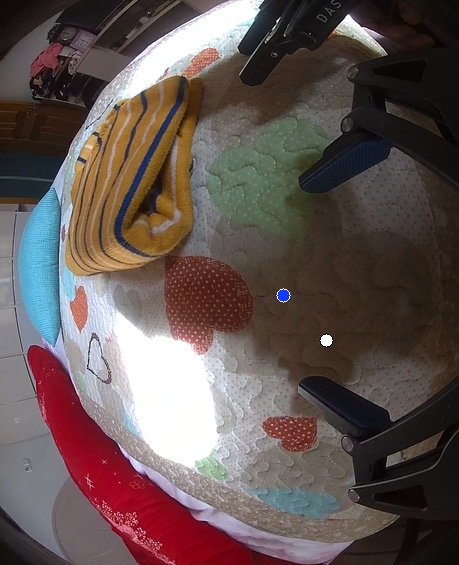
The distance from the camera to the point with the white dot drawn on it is 119 mm.
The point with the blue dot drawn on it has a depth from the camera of 132 mm.
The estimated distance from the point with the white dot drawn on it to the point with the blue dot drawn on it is 39 mm.
